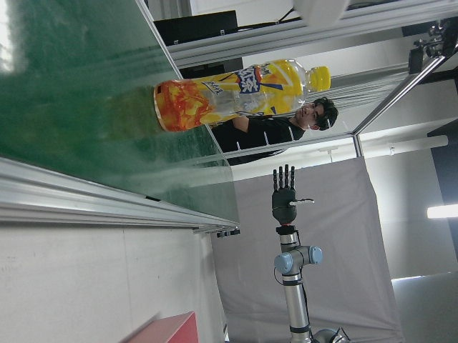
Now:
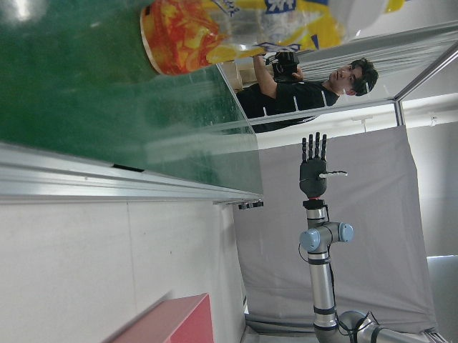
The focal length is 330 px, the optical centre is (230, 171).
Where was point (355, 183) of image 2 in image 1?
[322, 209]
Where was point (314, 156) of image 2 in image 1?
[284, 186]
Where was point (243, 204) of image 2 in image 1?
[221, 232]
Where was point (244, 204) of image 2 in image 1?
[222, 232]
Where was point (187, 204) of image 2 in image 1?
[171, 233]
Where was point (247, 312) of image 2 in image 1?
[227, 339]
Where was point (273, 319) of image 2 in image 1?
out of view
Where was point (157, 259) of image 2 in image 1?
[147, 282]
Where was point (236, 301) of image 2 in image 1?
[217, 329]
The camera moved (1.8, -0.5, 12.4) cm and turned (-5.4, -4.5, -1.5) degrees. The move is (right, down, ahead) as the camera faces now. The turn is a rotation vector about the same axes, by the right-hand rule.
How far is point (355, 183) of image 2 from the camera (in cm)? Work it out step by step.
Same point in image 1: (322, 209)
Lens distortion: small
With the camera's turn undone = (322, 209) rotated by (5.4, 4.5, 1.5) degrees = (349, 181)
Disparity in x = 349 - 355 = -6 px, too small to triangulate
Depth ≈ 170.2 cm
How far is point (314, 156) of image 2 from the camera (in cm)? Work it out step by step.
Same point in image 1: (284, 186)
Lens distortion: small
With the camera's turn undone = (284, 186) rotated by (5.4, 4.5, 1.5) degrees = (311, 157)
Disparity in x = 311 - 314 = -3 px, too small to triangulate
Depth ≈ 141.2 cm
